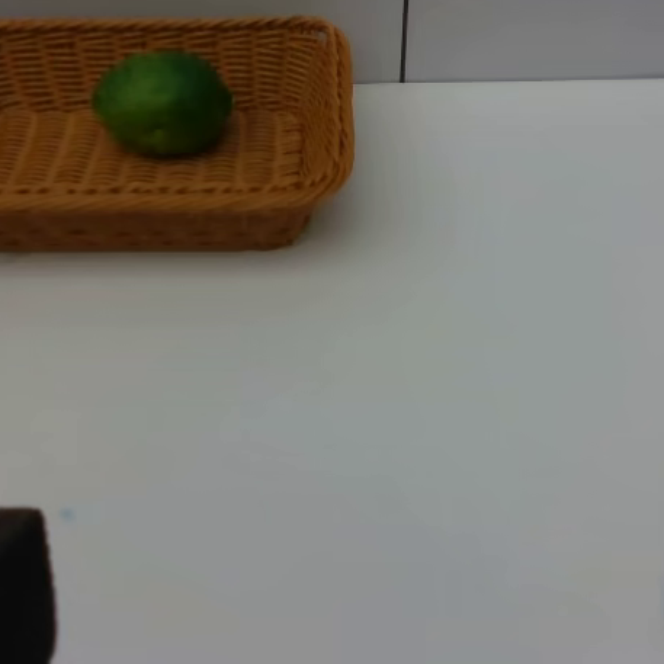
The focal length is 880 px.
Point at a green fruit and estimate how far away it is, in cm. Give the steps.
Position in the image: (163, 103)
Opposite edges: (93, 103), (231, 103)
Apparent span = 231 − 93 = 138 px
Physical span ≈ 9.1 cm
Distance from the camera = focal length × physical span ÷ apparent span = 880 × 9.1 ÷ 138 = 58.0 cm
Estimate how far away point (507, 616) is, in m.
0.40
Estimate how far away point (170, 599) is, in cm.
40.3
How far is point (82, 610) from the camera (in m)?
0.40
